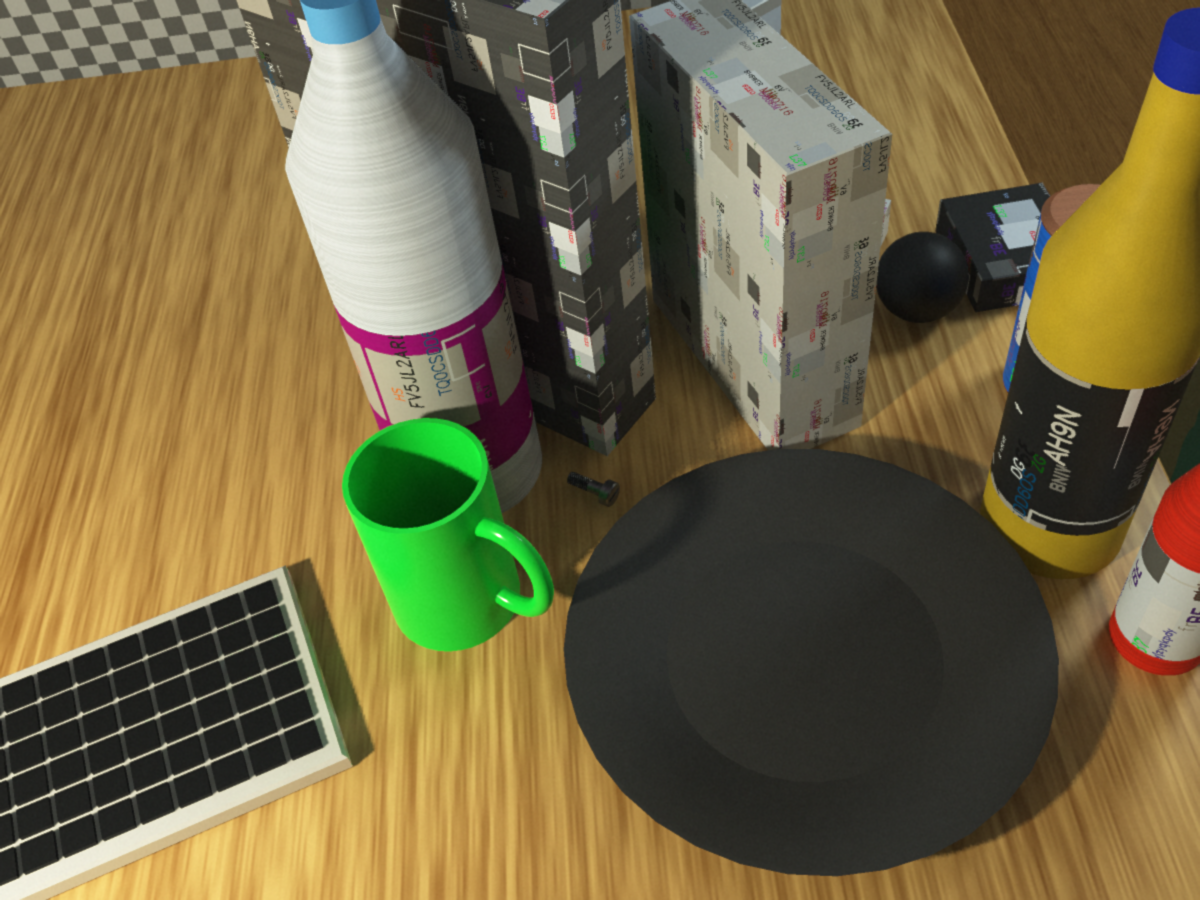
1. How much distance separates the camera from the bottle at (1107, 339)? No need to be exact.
511 mm.
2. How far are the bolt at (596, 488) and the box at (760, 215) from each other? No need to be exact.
191 mm.
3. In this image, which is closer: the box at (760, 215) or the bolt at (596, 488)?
The box.
